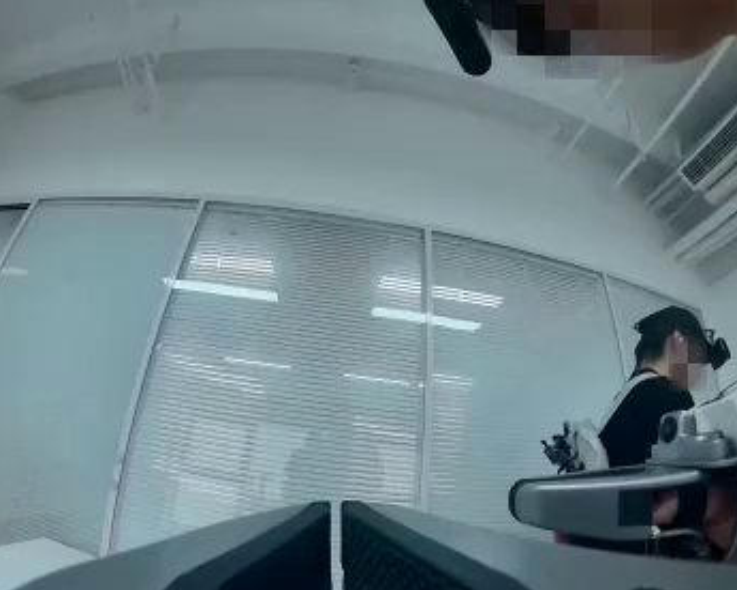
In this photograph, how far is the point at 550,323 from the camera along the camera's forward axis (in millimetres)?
1428

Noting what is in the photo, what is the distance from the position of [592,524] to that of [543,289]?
158.5cm

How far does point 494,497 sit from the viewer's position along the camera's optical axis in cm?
101.7

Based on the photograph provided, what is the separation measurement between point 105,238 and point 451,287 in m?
1.601

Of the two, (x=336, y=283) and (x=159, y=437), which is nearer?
(x=159, y=437)

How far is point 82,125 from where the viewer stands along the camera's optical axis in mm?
1589

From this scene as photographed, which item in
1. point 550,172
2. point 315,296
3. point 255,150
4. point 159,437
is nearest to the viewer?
point 159,437

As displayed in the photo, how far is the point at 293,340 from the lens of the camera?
117.4cm

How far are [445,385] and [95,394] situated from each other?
1.348 metres

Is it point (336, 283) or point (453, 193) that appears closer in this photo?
point (336, 283)

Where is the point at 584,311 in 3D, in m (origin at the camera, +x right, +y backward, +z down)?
(1.099, -1.512, 0.049)

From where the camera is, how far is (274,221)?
1423mm

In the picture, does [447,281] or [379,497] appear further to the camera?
[447,281]

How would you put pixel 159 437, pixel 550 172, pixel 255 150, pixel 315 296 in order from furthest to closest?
1. pixel 550 172
2. pixel 255 150
3. pixel 315 296
4. pixel 159 437

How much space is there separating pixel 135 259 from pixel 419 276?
1246 millimetres

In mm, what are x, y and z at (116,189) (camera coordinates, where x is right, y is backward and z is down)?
(-1257, -1366, -593)

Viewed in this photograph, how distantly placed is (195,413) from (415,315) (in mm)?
926

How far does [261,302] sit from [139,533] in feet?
3.192

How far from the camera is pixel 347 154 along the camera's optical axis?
168.7 centimetres

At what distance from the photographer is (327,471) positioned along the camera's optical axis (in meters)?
0.970

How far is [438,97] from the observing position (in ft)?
6.891

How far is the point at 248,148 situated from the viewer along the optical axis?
161.1cm

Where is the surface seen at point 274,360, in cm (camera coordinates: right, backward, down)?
(-34.4, -112.6, 23.4)
